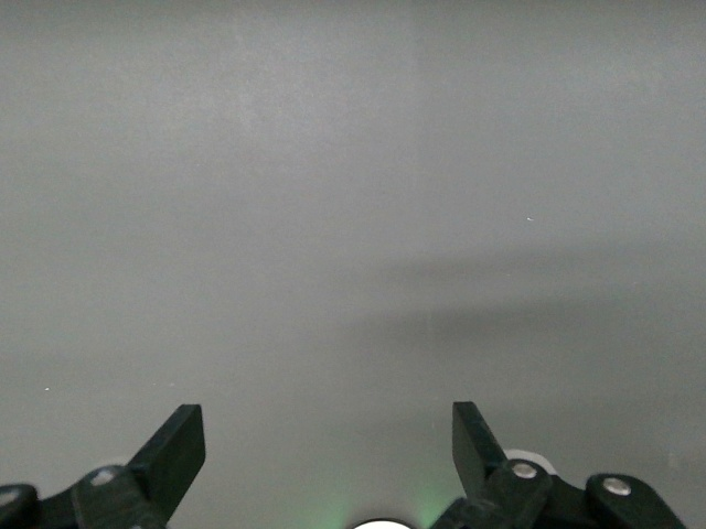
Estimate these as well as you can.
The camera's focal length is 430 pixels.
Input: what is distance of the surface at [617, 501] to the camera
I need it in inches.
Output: I'd say 3.6 in.
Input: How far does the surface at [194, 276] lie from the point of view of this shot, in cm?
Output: I'd say 58.2 cm.
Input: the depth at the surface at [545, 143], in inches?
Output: It's 20.9 in away.
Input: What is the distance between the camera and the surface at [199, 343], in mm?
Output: It's roughly 606 mm from the lens.
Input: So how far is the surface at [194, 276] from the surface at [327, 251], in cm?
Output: It's about 18.5 cm.
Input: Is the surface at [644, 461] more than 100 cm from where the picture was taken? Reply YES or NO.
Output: NO
